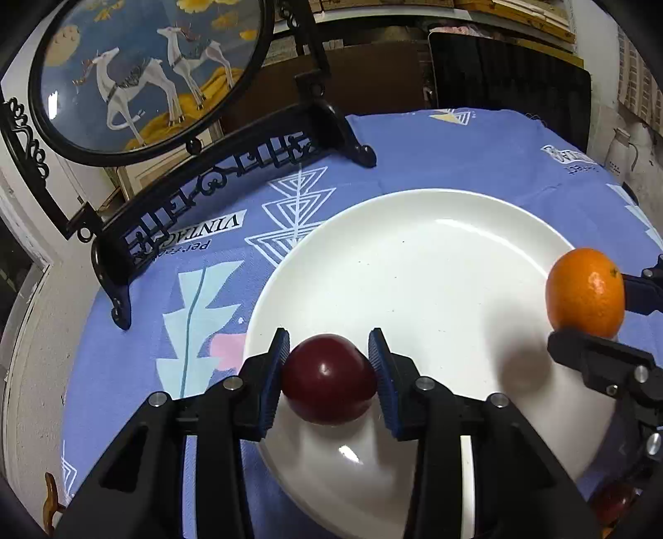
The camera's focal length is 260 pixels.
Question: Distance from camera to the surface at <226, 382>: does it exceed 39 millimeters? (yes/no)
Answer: Yes.

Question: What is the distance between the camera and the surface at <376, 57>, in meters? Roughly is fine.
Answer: 0.69 meters.

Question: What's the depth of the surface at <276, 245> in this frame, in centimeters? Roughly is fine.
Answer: It's roughly 25 centimeters from the lens.

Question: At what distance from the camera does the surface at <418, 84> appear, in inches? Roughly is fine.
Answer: The surface at <418, 84> sits about 30 inches away.

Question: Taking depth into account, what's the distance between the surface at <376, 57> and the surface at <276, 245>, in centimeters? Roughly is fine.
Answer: They're about 93 centimeters apart.

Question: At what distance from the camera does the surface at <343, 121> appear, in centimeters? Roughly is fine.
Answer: Looks like 29 centimeters.

